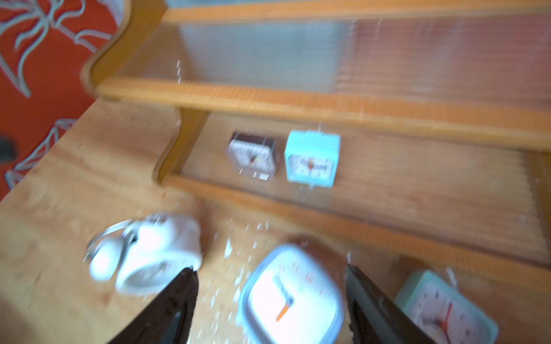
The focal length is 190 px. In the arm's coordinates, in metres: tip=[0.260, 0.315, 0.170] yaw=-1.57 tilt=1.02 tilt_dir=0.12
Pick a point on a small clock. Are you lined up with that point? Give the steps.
Small clock: pixel (251, 149)
Going straight down, the gripper lands at: (293, 285)
Offset right in the picture ≈ -0.041 m
Offset up in the picture ≈ 0.137 m
Picture right, in the arm's axes = (cos(yaw), sin(yaw)) = (cos(-1.57), sin(-1.57)) = (0.001, -1.000)
Picture up, in the arm's axes = (-sin(yaw), cos(yaw)) = (1.000, 0.001)
Move = offset right × picture right + offset up × picture up = -0.041 × (0.001, -1.000) + 0.137 × (1.000, 0.001) = (0.137, 0.041) m
New position = tip + move = (0.260, 0.315) + (0.137, 0.041) = (0.397, 0.356) m
Length of the move = √(0.137² + 0.041²) = 0.143 m
Lined up (within 0.02 m)? 0.143 ≥ 0.02, so no
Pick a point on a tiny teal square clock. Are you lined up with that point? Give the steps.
Tiny teal square clock: pixel (312, 148)
Going straight down, the gripper lands at: (293, 285)
Offset right in the picture ≈ 0.034 m
Offset up in the picture ≈ 0.124 m
Picture right, in the arm's axes = (cos(yaw), sin(yaw)) = (cos(-1.57), sin(-1.57)) = (0.001, -1.000)
Picture up, in the arm's axes = (-sin(yaw), cos(yaw)) = (1.000, 0.001)
Move = offset right × picture right + offset up × picture up = 0.034 × (0.001, -1.000) + 0.124 × (1.000, 0.001) = (0.124, -0.034) m
New position = tip + move = (0.260, 0.315) + (0.124, -0.034) = (0.384, 0.281) m
Length of the move = √(0.124² + (-0.034)²) = 0.129 m
Lined up (within 0.02 m)? 0.129 ≥ 0.02, so no
